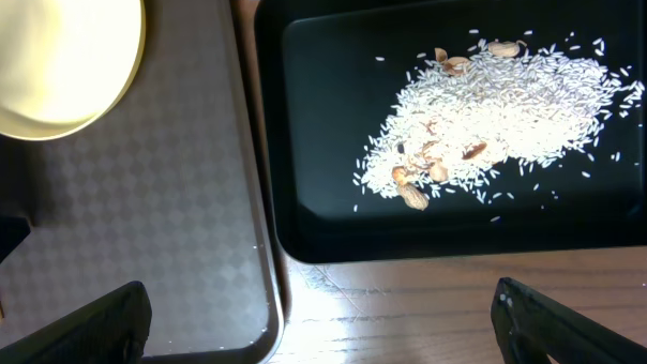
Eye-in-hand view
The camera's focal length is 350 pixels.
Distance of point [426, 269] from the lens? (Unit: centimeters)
~27.3 cm.

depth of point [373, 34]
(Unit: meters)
~0.257 m.

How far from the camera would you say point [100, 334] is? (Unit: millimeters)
~76 mm.

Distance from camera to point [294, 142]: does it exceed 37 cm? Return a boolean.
False

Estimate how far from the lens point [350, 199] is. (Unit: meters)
~0.271 m.

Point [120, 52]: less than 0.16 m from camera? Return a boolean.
False

